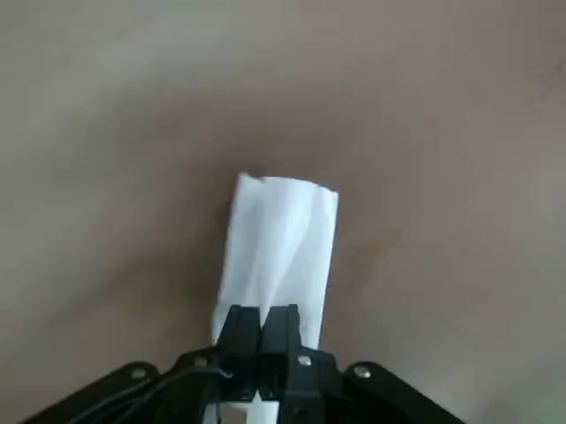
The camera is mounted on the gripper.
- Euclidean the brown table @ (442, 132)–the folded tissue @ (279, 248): 11.9 centimetres.
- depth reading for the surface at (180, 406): 7.8 centimetres.
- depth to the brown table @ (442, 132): 19.7 centimetres.
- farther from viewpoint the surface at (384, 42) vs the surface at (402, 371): The surface at (402, 371).
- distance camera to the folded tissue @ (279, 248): 16.2 centimetres.
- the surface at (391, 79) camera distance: 18.0 centimetres.
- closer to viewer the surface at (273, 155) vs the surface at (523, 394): The surface at (273, 155).
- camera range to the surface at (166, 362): 20.2 centimetres.
